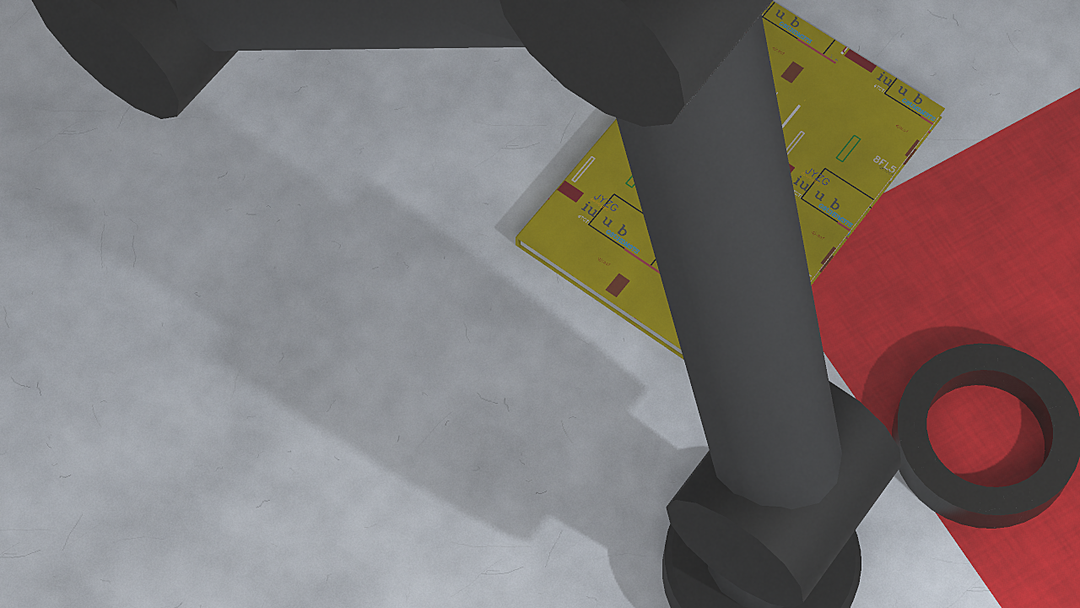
If you measured from the camera, would the point at (x=423, y=53) or the point at (x=702, y=507) be closer? Reply in plain English. The point at (x=702, y=507) is the nearer one.
For the point at (x=798, y=103) and the point at (x=413, y=45), which is farther from the camera? Reply in plain English. the point at (x=798, y=103)
So how far away from us is the point at (x=804, y=197) in this picture (m)? Reply in plain English. 1.43 metres.
Would you say the point at (x=934, y=358) sits under 0.76 metres away from the camera? (yes/no) No.
